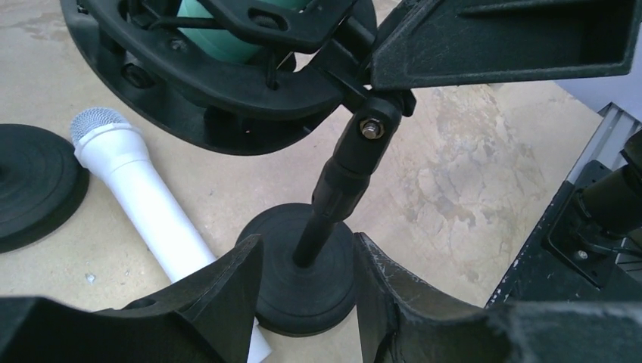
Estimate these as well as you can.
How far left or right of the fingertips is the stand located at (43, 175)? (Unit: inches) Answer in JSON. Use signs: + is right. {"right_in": -8.0}
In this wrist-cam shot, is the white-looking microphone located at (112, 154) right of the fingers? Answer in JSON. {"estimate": false}
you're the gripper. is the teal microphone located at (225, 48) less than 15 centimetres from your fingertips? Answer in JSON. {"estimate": true}
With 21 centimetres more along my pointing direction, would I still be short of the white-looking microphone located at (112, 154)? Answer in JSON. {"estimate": false}
